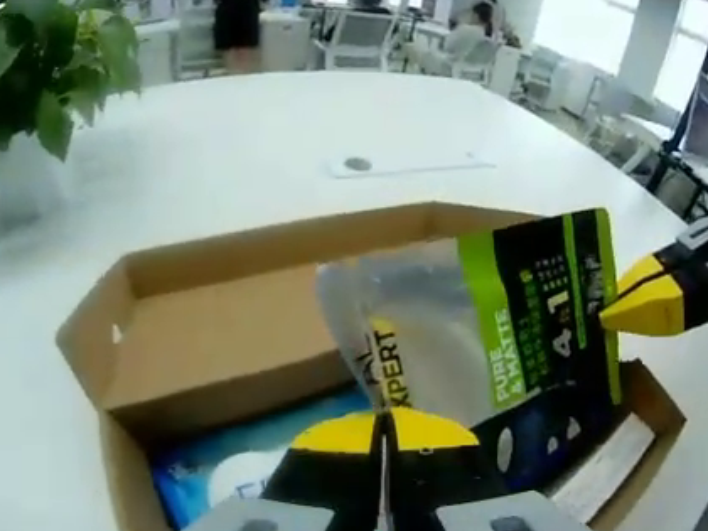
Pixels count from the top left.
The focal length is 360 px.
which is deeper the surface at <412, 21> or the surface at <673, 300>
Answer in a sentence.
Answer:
Of the surface at <412, 21> and the surface at <673, 300>, the camera is farther from the surface at <412, 21>.
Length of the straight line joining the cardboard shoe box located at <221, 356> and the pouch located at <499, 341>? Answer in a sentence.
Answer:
The distance separating the cardboard shoe box located at <221, 356> and the pouch located at <499, 341> is roughly 13.3 cm.
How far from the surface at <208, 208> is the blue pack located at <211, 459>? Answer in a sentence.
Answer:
Going straight from the blue pack located at <211, 459> to the surface at <208, 208> covers 29.5 cm.
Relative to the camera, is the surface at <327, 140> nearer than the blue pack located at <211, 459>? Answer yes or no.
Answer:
No.
